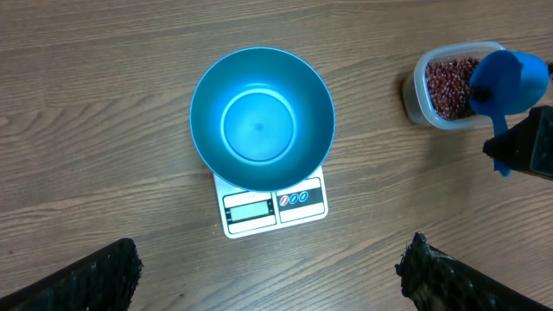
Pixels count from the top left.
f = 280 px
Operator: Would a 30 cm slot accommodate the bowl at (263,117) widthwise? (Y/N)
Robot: Y
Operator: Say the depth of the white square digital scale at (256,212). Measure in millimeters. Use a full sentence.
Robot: The white square digital scale at (256,212) sits 394 mm from the camera.
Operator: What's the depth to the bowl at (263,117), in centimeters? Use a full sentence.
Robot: Relative to the camera, the bowl at (263,117) sits at a depth of 38.4 cm.
